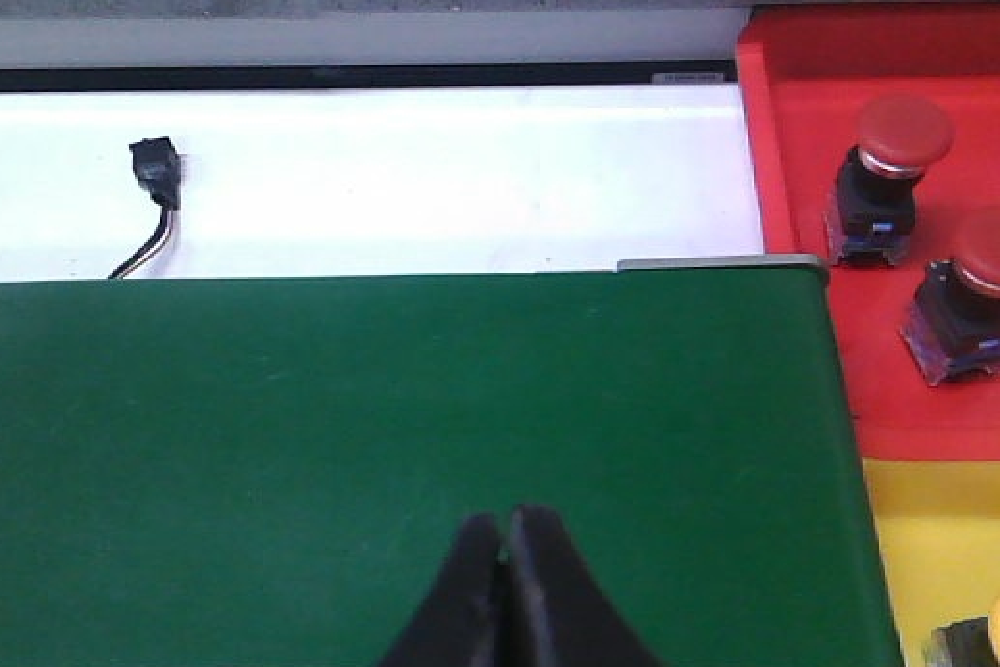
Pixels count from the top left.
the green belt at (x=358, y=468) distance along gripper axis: 18.7 cm
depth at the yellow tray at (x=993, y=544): 36.5 cm
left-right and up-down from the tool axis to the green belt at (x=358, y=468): left 5.3 cm / down 8.7 cm
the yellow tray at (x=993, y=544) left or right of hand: right
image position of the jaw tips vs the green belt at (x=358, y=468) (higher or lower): lower
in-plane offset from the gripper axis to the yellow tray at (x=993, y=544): right 18.3 cm / down 13.5 cm
